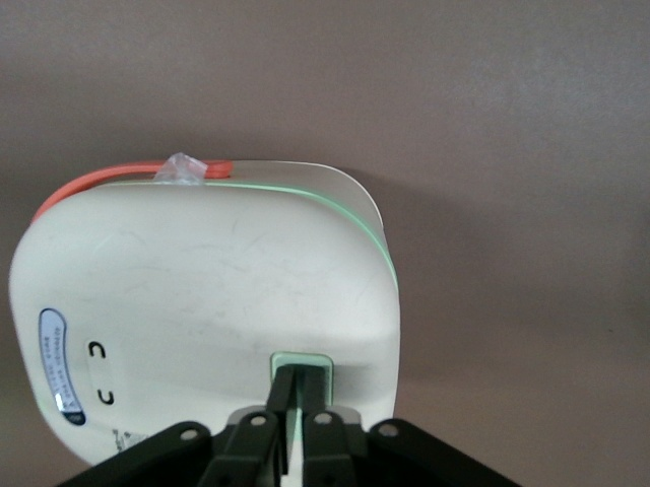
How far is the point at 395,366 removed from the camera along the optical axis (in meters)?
0.174

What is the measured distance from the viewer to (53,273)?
0.531ft

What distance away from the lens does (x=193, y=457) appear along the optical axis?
97 millimetres

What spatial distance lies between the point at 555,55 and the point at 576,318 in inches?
8.49

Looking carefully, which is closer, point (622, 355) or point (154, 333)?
point (154, 333)

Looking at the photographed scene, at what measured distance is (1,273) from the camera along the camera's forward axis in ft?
1.238

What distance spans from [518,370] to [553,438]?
0.087 meters

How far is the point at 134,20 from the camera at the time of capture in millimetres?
298

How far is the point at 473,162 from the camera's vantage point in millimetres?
307

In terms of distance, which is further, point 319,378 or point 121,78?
point 121,78

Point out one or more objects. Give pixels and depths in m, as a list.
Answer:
- pale green button [302, 359]: 0.161 m

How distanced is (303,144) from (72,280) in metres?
0.200

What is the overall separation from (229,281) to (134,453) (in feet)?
0.235

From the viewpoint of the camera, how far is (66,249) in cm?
15.9

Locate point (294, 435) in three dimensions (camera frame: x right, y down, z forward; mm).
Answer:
(-13, 69, 139)

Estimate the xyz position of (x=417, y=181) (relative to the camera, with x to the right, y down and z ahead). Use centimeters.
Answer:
(7.1, -5.1, 31.5)

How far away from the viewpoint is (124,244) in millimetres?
156

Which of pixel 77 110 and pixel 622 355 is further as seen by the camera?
pixel 622 355
